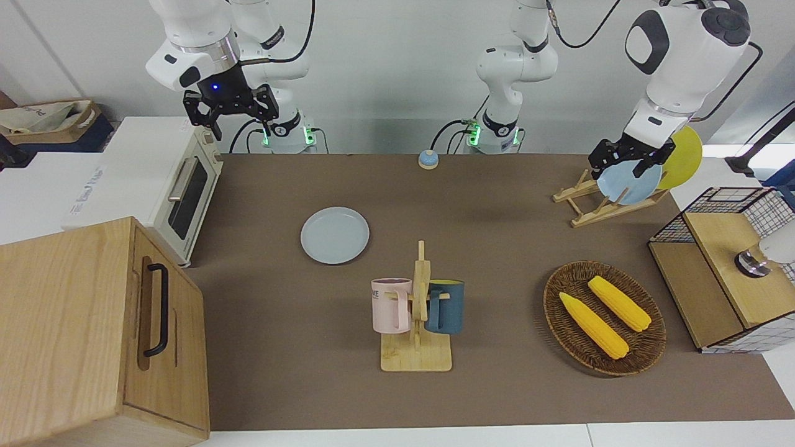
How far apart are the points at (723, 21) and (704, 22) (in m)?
0.025
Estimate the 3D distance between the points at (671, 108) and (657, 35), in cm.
11.7
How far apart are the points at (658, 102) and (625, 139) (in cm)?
10.4
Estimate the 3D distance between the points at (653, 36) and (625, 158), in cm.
23.0
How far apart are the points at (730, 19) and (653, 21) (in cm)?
10.1
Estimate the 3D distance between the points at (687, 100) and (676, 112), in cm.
2.4
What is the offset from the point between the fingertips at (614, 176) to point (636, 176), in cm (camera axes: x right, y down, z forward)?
4.3, 0.1, -0.8
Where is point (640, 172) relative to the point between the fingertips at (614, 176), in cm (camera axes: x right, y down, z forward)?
4.4, -0.5, -2.0
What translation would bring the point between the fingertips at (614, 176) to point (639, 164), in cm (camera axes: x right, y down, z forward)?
4.2, -2.2, -1.9
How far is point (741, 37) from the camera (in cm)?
53.3
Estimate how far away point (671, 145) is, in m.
0.743
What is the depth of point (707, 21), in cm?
54.0
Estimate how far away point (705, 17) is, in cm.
54.4
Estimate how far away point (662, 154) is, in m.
0.764
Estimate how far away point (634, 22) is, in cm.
64.3
